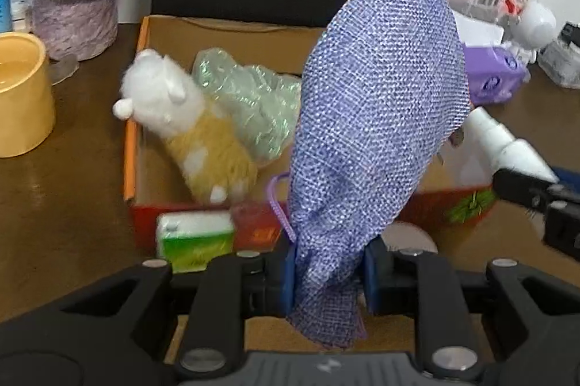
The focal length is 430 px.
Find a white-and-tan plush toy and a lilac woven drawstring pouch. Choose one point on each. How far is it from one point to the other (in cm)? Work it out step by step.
White-and-tan plush toy: pixel (192, 127), depth ~ 32.1 cm
Lilac woven drawstring pouch: pixel (382, 132), depth ~ 13.1 cm
Offset in the image plane ~ 12.3 cm
Depth offset = 32.1 - 13.1 = 19.0 cm
Distance = sqrt(offset in the image plane**2 + depth offset**2) = sqrt(12.3**2 + 19.0**2) = 22.6 cm
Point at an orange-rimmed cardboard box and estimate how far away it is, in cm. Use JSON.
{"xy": [132, 144], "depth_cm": 28.4}
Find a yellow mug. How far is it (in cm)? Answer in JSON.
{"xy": [5, 92], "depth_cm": 27.5}
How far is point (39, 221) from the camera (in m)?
0.288
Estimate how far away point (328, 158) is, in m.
0.130
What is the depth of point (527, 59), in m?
0.703
